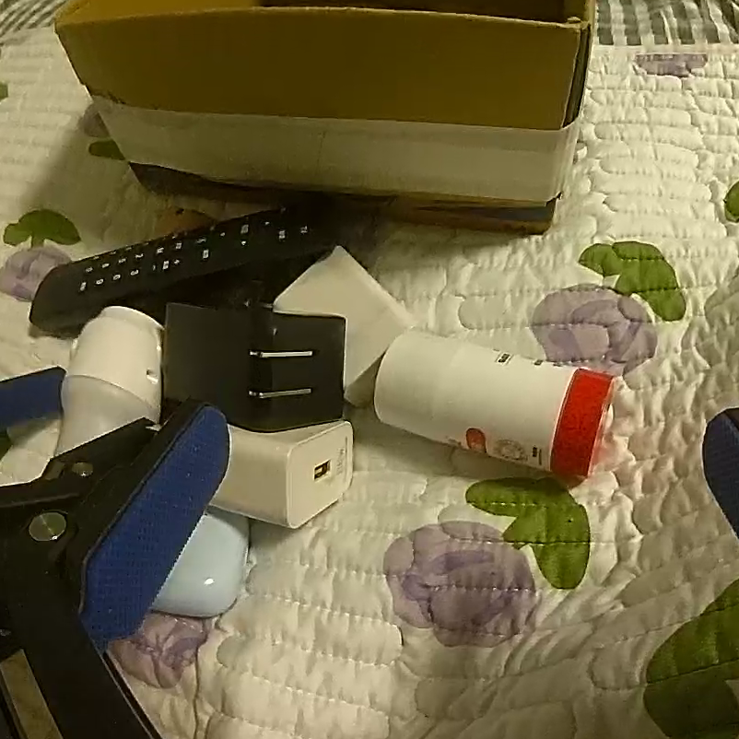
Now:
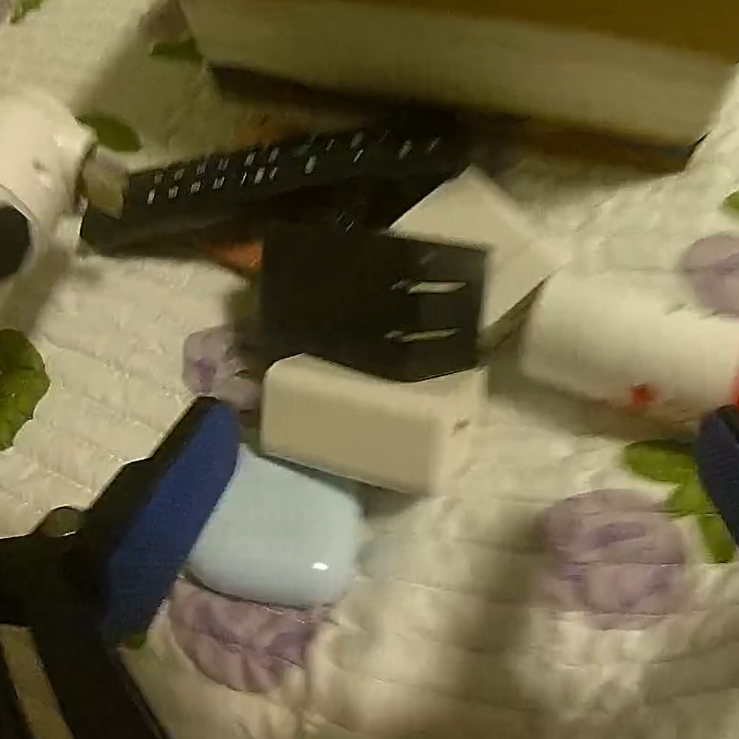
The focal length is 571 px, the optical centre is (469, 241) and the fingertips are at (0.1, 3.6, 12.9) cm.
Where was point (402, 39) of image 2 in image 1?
[274, 138]
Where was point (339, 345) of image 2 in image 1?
[218, 403]
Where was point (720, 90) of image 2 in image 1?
[557, 155]
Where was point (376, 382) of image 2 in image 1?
[242, 434]
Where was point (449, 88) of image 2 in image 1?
[324, 175]
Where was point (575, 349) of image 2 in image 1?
[414, 400]
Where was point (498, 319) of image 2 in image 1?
[358, 377]
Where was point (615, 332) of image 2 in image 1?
[448, 383]
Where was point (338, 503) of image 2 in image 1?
[229, 534]
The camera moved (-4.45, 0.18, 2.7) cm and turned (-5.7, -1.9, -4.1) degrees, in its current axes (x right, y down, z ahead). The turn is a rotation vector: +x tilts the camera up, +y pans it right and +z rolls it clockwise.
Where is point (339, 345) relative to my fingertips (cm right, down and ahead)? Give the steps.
Match in image 1: (218, 403)
Lens distortion: too large to triangulate
Estimated depth ≈ 14.8 cm
Right of the camera ≈ -3.5 cm
Down from the camera ≈ 2.8 cm
Offset = (right, down, depth) - fingertips = (-3.5, 2.8, 14.8) - (0.1, 3.6, 12.9) = (-3.6, -0.8, 1.9) cm
If I closed now, would that point be between the fingertips? no
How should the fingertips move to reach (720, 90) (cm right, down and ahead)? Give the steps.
Match in image 1: (557, 155)
Lens distortion: too large to triangulate
Estimated depth ≈ 17.7 cm
Right of the camera ≈ 8.6 cm
Down from the camera ≈ -5.2 cm
Offset = (right, down, depth) - fingertips = (8.6, -5.2, 17.7) - (0.1, 3.6, 12.9) = (8.5, -8.8, 4.8) cm
If I closed now, would that point be between the fingertips? no
